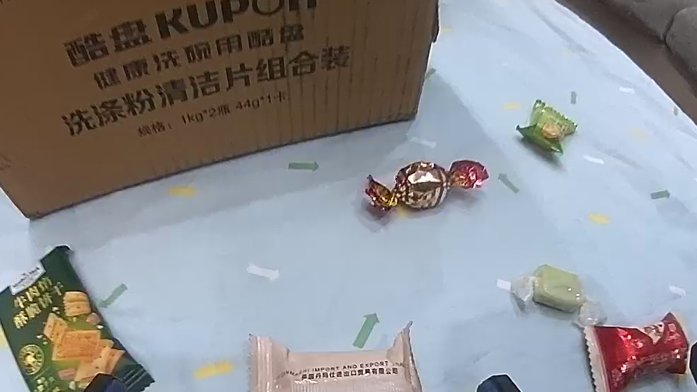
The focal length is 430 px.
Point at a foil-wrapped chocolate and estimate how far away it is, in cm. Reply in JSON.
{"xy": [420, 187], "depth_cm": 19.0}
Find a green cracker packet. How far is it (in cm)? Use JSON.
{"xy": [59, 338], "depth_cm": 16.1}
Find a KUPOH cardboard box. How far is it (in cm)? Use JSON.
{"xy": [145, 22], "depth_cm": 14.0}
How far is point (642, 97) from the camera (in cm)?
24.8
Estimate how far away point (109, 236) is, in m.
0.201
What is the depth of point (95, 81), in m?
0.154
